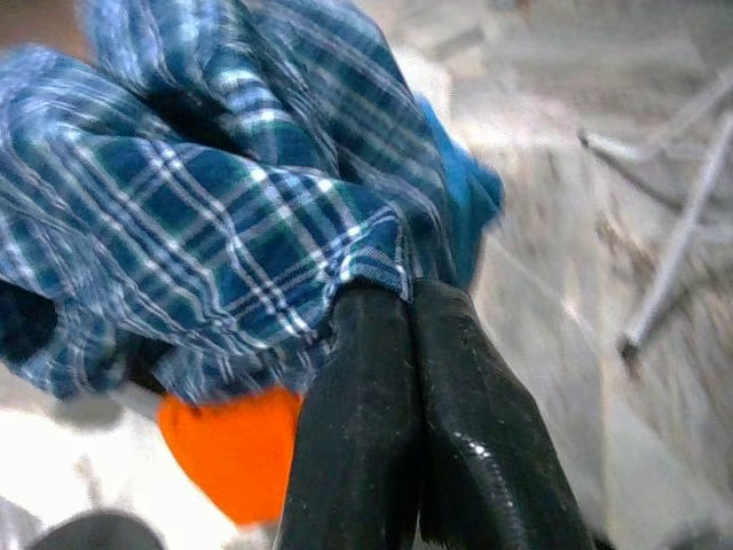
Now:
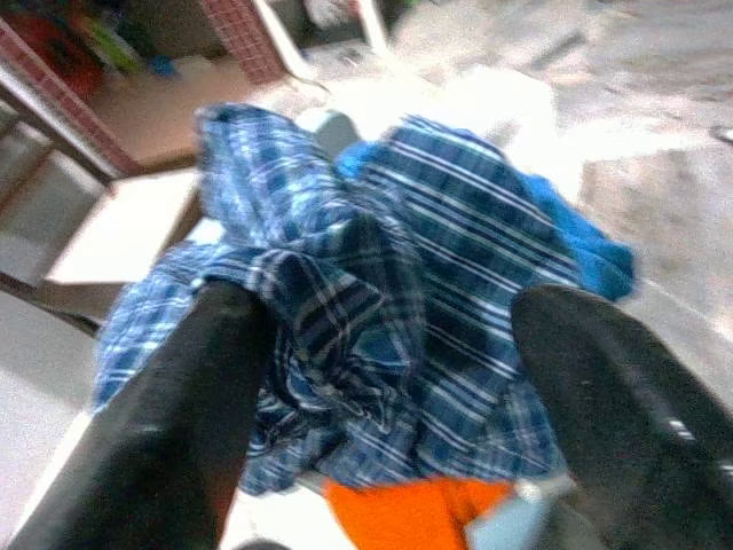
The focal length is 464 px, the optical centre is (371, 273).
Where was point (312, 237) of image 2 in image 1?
moved
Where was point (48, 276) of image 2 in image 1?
out of view
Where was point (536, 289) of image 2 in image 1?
on the gripper
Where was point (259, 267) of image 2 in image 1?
moved
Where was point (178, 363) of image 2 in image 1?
on the gripper
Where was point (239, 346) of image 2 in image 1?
on the gripper
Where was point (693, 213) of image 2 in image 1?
[556, 205]
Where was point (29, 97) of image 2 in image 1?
out of view
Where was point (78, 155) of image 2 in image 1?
out of view
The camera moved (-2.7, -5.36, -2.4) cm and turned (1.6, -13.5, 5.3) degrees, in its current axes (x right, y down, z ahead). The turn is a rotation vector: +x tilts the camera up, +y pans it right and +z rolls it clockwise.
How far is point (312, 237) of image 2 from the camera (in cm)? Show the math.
In image 1: it moved, so can't triangulate
Depth ~ 10.7 cm
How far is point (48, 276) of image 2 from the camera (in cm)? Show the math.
In image 1: out of view, so can't triangulate
Depth ~ 93.3 cm
